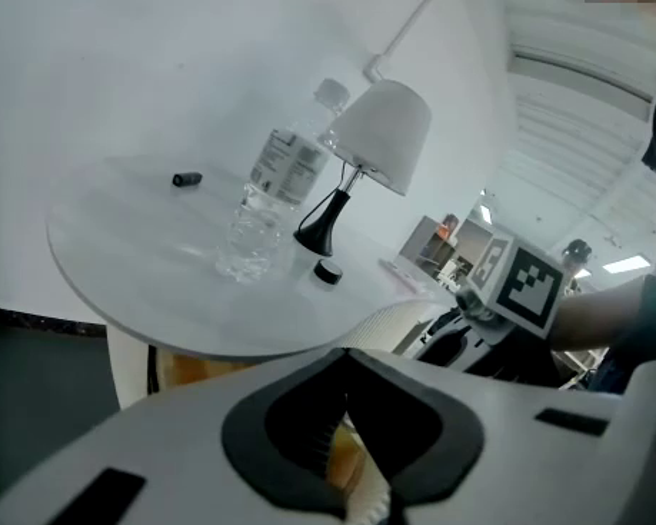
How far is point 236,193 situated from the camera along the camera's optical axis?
1.661 ft

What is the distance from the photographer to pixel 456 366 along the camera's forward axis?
156mm

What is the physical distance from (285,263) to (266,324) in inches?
5.69

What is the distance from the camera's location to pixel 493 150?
49.22 inches

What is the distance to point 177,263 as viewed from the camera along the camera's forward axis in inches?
8.45

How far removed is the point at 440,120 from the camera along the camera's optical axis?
0.837m

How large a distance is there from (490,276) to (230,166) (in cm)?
69.1

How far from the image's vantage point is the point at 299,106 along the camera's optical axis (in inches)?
22.18

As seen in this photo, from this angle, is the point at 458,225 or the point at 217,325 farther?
the point at 458,225

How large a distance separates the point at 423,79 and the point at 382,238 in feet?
2.709

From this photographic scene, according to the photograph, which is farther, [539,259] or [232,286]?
[232,286]

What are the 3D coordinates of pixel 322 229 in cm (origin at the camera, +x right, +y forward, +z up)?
(-1.2, 44.8, 6.9)

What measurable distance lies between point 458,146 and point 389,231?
0.653m

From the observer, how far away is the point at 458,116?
86.6cm

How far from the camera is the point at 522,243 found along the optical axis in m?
0.128

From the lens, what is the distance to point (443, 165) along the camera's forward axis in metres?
1.055

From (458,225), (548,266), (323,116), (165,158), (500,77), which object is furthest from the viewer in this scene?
(458,225)

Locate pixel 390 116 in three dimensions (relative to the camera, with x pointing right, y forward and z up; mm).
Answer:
(105, 310, 249)

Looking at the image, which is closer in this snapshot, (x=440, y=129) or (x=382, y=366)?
(x=382, y=366)

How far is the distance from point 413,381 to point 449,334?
173 mm

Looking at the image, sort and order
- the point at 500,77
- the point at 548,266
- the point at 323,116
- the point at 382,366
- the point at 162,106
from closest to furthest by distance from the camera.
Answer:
the point at 382,366 < the point at 548,266 < the point at 323,116 < the point at 162,106 < the point at 500,77

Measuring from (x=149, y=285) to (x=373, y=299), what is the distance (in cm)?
34.8

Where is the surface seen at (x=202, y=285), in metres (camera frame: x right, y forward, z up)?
(-0.131, 0.212, -0.025)
